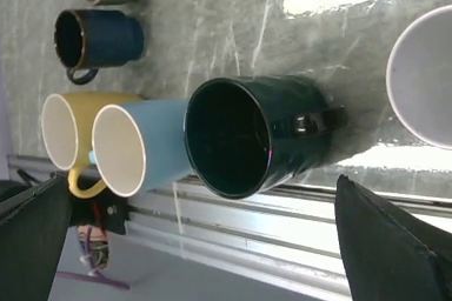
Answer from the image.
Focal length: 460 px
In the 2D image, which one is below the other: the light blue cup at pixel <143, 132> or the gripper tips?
In the 2D image, the gripper tips are below the light blue cup at pixel <143, 132>.

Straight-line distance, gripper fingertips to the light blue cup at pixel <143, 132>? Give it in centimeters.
Around 23.5 cm to the light blue cup at pixel <143, 132>.

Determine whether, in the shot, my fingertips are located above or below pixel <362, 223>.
In the shot, the fingertips are above pixel <362, 223>.

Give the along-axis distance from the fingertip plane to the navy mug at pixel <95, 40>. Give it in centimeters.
The navy mug at pixel <95, 40> is 29.1 cm ahead.

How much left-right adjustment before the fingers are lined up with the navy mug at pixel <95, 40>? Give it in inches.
Probably 4.7 in left.

